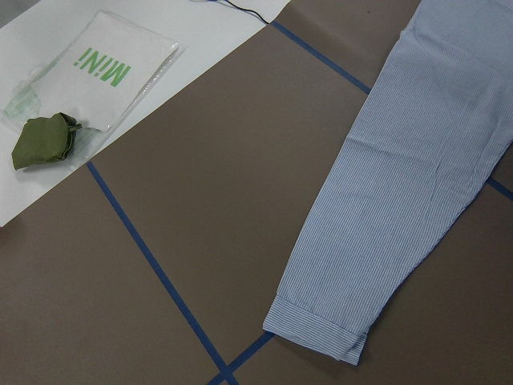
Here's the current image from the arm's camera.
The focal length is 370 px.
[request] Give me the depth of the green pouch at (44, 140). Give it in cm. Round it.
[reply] About 74 centimetres
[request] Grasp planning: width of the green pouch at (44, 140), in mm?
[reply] About 126 millimetres
